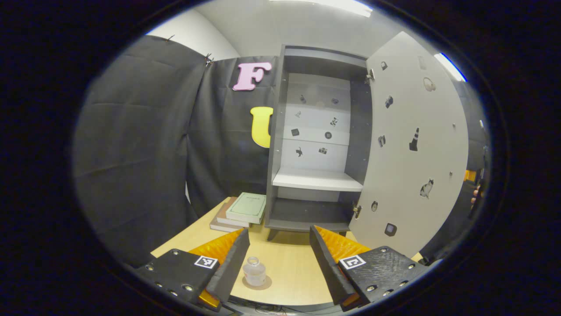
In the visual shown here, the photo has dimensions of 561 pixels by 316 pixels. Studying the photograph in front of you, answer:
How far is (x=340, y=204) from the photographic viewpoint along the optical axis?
0.71m

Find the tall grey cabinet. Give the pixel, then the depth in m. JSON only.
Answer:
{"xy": [315, 145], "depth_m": 0.753}

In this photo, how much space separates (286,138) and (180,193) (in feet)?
3.03

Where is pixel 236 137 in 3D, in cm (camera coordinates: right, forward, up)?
(-30.9, 96.4, 18.3)

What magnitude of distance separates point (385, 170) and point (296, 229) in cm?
42.4

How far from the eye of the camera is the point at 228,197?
1028 millimetres

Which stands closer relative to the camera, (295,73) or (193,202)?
(295,73)

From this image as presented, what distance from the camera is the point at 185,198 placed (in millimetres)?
904

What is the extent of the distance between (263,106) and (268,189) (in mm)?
721

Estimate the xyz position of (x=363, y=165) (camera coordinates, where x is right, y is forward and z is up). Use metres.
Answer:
(0.354, 0.519, -0.025)

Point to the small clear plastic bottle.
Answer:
[254,271]

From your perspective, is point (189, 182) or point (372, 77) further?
point (189, 182)

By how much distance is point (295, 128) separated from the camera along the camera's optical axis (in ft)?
2.47

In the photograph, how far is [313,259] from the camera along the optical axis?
1.479ft

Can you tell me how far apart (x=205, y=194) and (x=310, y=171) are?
859 mm

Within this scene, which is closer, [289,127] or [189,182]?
[289,127]

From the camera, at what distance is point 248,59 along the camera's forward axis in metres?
0.91

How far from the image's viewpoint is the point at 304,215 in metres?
0.62

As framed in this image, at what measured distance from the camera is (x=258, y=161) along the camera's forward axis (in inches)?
38.53
